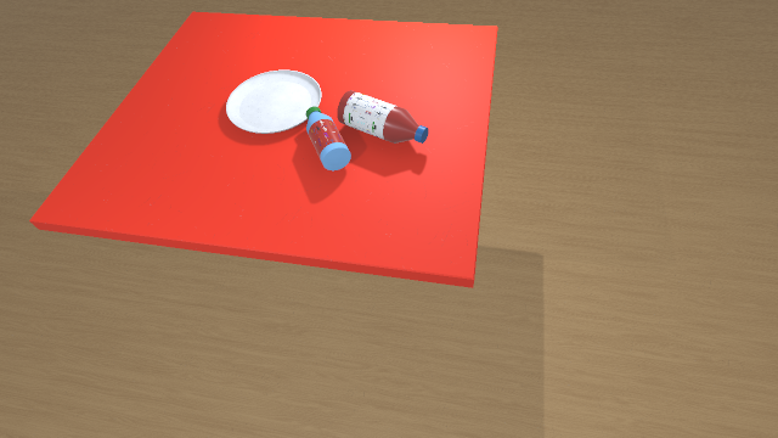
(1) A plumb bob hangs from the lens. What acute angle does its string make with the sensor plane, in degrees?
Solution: 53°
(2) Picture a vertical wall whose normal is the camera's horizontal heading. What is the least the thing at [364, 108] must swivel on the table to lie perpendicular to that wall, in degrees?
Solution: 54°
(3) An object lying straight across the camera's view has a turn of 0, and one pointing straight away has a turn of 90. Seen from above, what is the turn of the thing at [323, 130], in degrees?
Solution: 67°
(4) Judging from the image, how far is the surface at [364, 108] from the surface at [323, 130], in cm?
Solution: 8.6 centimetres
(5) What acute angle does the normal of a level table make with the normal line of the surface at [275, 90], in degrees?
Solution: 0°
